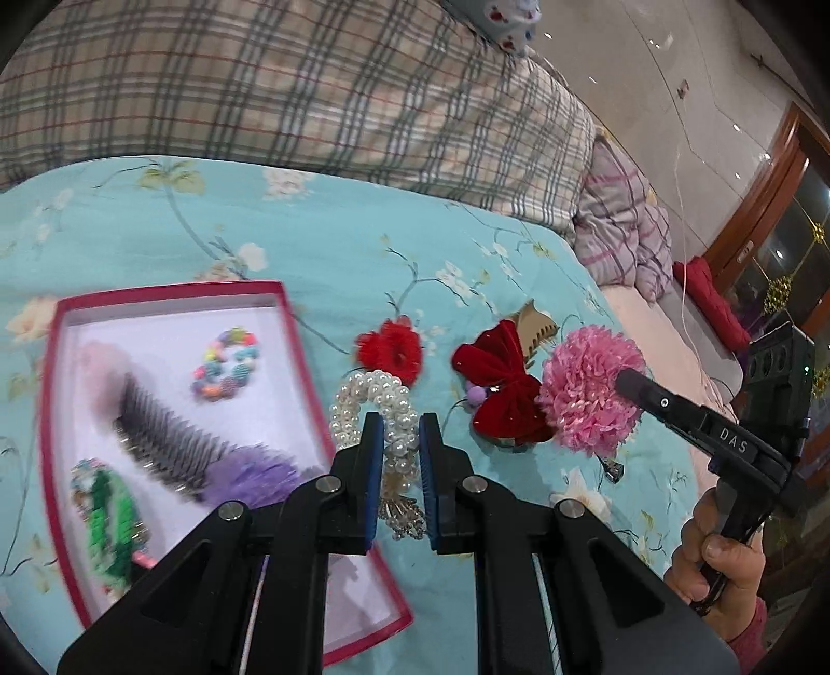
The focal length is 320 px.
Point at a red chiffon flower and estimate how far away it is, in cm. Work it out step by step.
Position in the image: (393, 350)
Edge pixels: (366, 333), (422, 358)
Size in pixels = sqrt((422 - 366)^2 + (358 - 333)^2) = 61 px
Physical size ≈ 5.4 cm
Depth = focal length * physical size / size in pixels = 320 * 5.4 / 61 = 28.3 cm
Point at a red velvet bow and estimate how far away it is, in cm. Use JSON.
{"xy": [491, 362], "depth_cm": 29.3}
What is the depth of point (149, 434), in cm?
15.1
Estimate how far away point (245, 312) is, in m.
0.253
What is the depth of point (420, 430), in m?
0.112
